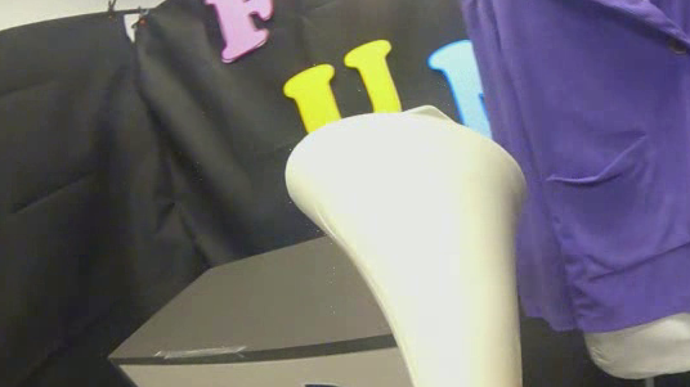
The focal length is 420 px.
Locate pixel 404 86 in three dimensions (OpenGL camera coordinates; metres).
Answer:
(0.126, 0.286, -0.949)

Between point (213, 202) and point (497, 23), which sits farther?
point (213, 202)

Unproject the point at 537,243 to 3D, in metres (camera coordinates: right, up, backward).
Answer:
(0.196, -0.058, -0.396)

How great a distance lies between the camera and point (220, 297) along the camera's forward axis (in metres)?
0.505

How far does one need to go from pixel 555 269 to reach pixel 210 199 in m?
0.982

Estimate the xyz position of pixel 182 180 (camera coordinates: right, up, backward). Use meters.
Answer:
(-0.489, 0.054, -1.190)

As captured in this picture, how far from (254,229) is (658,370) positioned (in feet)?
3.318

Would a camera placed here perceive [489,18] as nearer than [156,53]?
Yes

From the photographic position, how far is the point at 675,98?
0.290 m

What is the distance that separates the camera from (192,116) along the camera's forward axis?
1.156 meters

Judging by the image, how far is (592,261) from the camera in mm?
346

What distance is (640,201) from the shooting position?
12.66 inches

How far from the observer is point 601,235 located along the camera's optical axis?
34.3cm

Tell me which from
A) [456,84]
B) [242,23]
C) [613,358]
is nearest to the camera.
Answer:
[613,358]

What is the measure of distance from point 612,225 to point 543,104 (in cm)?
15.0

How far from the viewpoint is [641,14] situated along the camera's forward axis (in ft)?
0.897

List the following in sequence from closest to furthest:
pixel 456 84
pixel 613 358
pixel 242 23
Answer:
pixel 613 358 → pixel 456 84 → pixel 242 23

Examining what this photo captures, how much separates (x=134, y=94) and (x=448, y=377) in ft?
4.437

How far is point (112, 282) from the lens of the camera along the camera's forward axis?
3.305ft

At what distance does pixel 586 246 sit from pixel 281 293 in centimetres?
31.3

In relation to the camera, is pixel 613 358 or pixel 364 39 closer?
pixel 613 358

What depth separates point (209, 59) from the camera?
1133mm

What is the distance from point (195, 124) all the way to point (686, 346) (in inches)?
48.27
